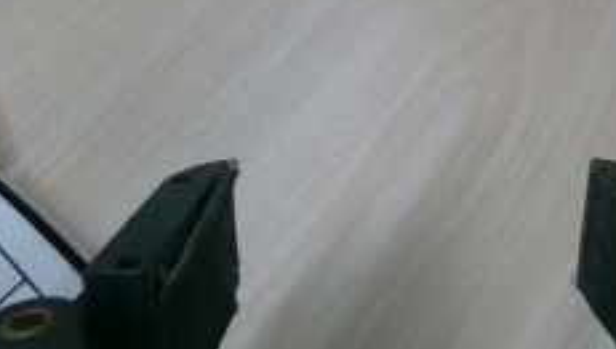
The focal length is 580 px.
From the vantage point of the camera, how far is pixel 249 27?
6.48 inches

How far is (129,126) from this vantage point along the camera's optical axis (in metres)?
0.154

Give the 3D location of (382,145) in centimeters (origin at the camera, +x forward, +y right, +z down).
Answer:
(14.9, 2.0, -0.8)

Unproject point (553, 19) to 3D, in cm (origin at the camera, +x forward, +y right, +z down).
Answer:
(16.1, 7.2, -4.5)

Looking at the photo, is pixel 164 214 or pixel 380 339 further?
pixel 380 339

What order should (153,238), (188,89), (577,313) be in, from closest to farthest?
(153,238) → (577,313) → (188,89)

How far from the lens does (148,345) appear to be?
69 millimetres

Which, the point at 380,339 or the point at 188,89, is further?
the point at 188,89

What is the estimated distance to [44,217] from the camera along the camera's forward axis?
0.145m

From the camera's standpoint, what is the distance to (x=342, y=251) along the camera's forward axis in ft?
0.454

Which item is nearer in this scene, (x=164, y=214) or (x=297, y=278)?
(x=164, y=214)

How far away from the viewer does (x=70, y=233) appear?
0.470ft

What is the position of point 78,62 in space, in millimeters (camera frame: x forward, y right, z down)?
(162, -61, -30)

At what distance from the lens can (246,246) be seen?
140mm

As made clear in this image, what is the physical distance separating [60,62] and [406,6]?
0.097m

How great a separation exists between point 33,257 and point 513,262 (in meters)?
0.106

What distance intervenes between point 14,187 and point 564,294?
0.442ft

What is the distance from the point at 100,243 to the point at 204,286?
0.068 meters

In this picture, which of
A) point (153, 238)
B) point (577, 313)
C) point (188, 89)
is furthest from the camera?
point (188, 89)

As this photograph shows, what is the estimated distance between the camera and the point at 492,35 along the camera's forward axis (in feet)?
0.525

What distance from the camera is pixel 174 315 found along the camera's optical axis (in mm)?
73

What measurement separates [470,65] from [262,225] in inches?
2.82
